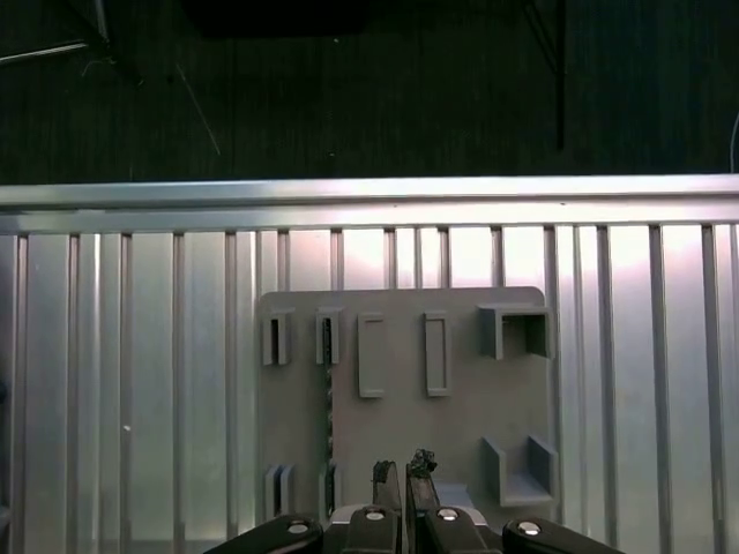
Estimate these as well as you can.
| greater camera distance (the dark floor at column 346, row 94, the spot at column 454, row 443) | The dark floor at column 346, row 94 |
| range the grey holder tray at column 463, row 423 to the dark floor at column 346, row 94 | 1.040 meters |
| the spot at column 334, row 75 distance from lens | 1.181 meters |
| camera range to the grey holder tray at column 463, row 423 | 0.329 meters |
| the spot at column 79, row 254 distance from lens | 0.342 meters |
